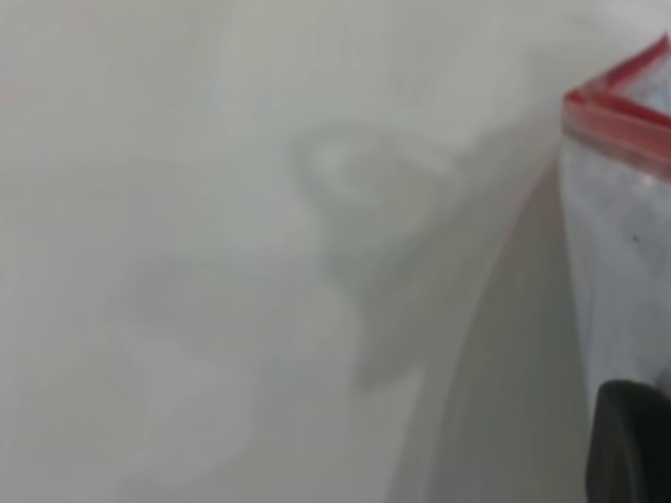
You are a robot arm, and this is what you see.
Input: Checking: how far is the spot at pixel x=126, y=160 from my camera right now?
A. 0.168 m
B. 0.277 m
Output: B
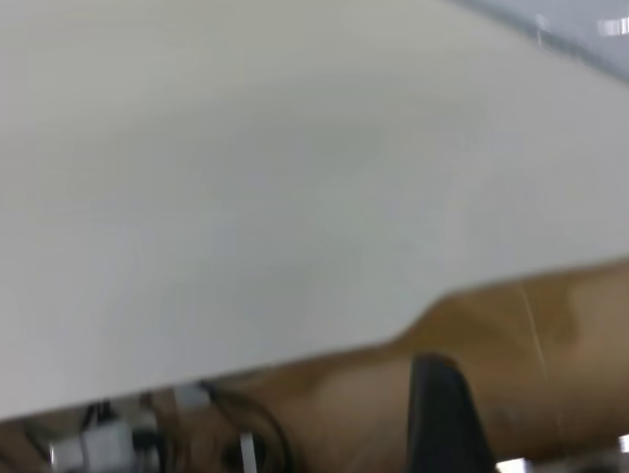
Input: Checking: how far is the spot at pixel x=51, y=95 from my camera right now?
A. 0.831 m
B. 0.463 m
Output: B
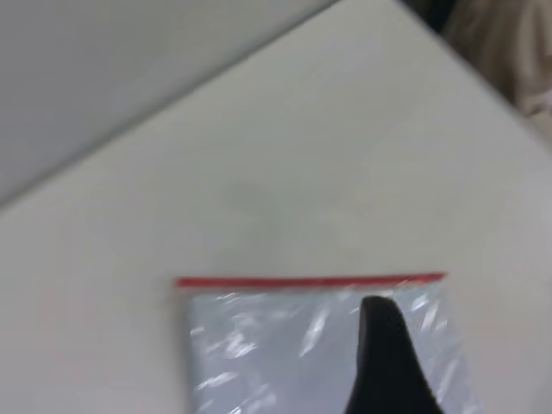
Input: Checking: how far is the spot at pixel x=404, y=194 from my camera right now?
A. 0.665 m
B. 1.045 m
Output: A
